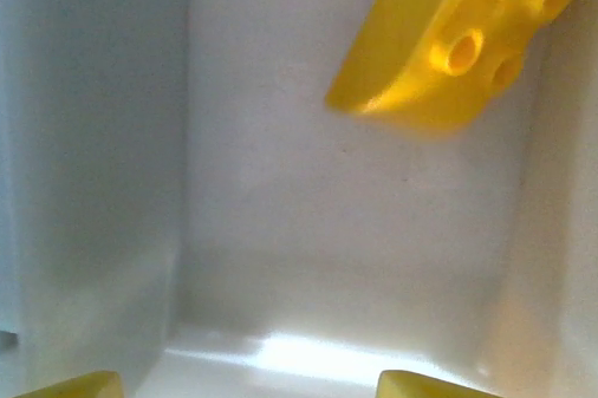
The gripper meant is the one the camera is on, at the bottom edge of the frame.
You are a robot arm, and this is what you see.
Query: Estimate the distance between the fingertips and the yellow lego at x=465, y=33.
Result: The fingertips are 0.092 m from the yellow lego at x=465, y=33.
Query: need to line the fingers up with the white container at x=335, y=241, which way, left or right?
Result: Right, that's it.
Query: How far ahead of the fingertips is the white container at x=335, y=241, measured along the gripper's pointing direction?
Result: Around 0.058 m forward.
